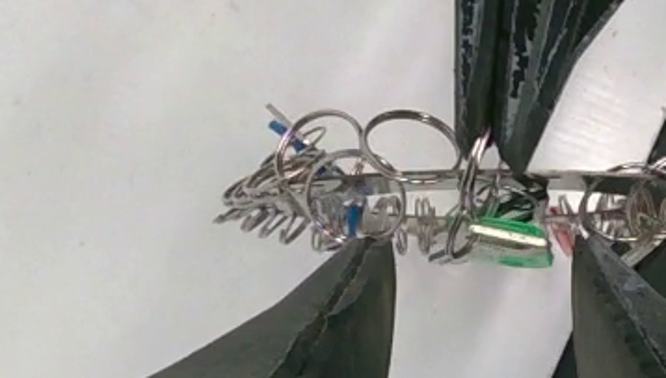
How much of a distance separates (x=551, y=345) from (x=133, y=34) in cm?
26.6

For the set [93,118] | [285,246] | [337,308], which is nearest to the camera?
[337,308]

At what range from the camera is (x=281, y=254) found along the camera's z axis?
411 millimetres

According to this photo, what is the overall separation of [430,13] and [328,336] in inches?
13.36

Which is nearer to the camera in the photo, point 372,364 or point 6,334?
point 372,364

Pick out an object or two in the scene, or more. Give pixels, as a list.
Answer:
- silvery chain-like metal keyring [471, 187]

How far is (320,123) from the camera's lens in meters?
0.416

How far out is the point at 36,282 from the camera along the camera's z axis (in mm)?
431

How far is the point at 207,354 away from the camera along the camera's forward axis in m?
0.094

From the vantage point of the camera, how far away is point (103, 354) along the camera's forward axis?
16.54 inches

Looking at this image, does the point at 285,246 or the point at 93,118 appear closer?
the point at 285,246

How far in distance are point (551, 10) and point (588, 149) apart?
0.270 meters

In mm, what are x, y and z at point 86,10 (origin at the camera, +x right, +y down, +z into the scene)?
(-126, -94, 450)

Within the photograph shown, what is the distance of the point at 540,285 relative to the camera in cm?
38.6

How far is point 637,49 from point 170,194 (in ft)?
0.814

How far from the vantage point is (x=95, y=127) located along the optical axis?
43.8cm

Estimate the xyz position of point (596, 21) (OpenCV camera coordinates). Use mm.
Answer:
(53, -34, 157)

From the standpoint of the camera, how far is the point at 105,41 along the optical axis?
44.5 cm
